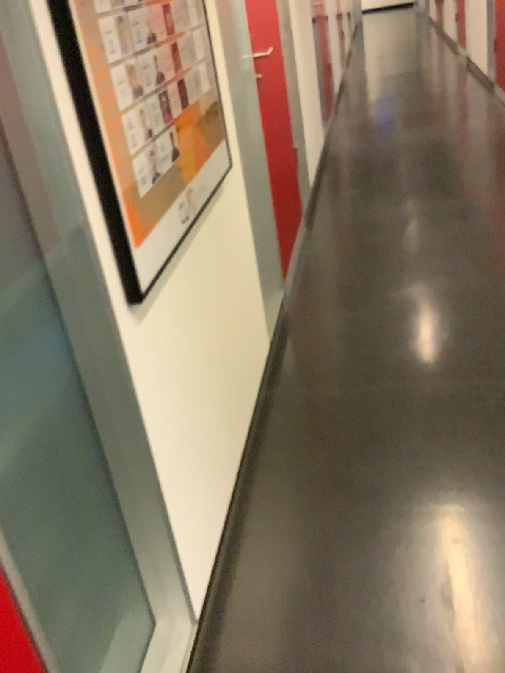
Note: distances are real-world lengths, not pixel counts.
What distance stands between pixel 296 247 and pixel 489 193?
132 centimetres

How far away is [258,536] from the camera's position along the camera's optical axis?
1845 millimetres

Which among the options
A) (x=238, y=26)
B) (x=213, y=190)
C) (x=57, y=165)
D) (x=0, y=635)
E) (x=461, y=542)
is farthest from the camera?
(x=238, y=26)

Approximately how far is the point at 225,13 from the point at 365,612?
173cm

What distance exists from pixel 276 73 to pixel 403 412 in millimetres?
1710

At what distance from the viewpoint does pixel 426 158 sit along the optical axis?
4783mm

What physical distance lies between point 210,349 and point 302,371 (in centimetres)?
83

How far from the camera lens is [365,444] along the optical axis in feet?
6.98

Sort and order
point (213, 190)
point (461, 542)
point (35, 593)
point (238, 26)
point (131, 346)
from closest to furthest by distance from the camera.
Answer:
point (35, 593) < point (131, 346) < point (461, 542) < point (213, 190) < point (238, 26)

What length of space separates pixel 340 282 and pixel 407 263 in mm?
358

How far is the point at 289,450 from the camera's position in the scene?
2164 millimetres

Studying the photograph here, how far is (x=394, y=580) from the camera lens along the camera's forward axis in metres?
1.66

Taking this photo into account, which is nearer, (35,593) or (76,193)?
(35,593)

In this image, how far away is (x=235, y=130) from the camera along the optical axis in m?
2.31

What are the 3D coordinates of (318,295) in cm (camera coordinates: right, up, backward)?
(30, 19, -311)

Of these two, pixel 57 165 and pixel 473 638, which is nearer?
pixel 57 165

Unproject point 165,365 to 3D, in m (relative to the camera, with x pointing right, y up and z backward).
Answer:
(-0.19, -0.06, -1.48)

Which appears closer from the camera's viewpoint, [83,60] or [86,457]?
[83,60]

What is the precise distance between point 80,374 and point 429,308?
6.31ft

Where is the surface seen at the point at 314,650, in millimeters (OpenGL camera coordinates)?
(135, -684, -1525)

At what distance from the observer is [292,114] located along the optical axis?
400 cm

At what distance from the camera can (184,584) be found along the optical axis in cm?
154

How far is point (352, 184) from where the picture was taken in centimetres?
449
